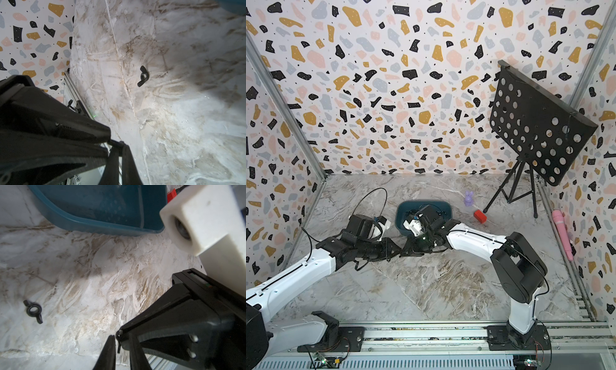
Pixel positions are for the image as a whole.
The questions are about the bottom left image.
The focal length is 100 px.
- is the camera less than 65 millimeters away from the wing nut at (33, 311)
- no
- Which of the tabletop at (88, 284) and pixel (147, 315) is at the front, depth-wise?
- Pixel (147, 315) is closer to the camera.
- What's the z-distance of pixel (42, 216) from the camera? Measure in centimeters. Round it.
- Estimated at 15 centimeters.
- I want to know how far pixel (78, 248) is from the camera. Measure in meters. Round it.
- It's 0.18 meters away.
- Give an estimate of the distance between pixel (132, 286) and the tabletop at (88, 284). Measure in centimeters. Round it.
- That's roughly 11 centimeters.
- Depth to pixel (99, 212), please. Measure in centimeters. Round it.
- That's 20 centimeters.
